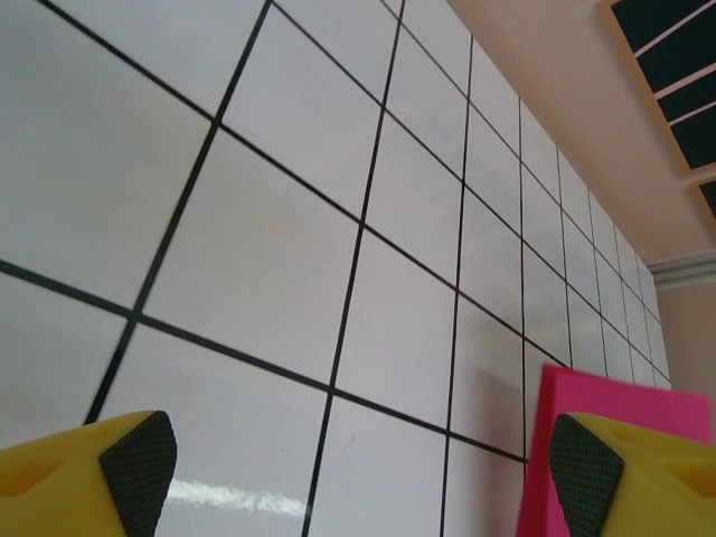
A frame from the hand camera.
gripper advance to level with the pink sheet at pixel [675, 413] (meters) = 0.12
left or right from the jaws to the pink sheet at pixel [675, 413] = right
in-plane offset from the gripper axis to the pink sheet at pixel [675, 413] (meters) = right by 0.18, down by 0.11
